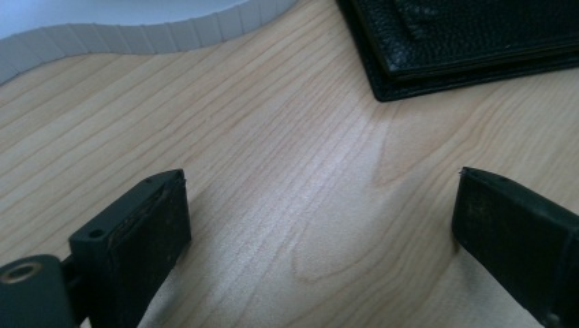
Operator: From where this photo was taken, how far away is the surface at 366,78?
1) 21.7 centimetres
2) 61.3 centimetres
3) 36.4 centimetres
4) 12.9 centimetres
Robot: 4
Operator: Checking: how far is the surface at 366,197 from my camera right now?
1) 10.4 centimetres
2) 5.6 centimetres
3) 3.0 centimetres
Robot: 1
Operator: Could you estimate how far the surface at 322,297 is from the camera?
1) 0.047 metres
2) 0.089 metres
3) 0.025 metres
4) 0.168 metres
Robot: 2
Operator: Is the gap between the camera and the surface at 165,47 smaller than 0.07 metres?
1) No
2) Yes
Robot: 1
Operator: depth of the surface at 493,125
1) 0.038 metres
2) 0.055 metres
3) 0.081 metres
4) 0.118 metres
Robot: 4
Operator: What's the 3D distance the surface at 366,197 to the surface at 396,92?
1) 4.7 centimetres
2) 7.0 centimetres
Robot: 1
